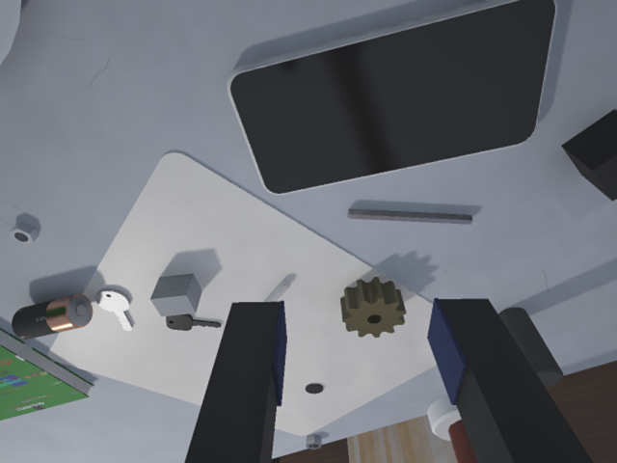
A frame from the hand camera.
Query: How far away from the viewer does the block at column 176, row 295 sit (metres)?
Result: 0.259 m, roughly.
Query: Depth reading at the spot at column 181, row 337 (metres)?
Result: The spot at column 181, row 337 sits about 0.326 m away.
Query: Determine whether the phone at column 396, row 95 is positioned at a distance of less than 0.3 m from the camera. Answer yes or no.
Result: yes
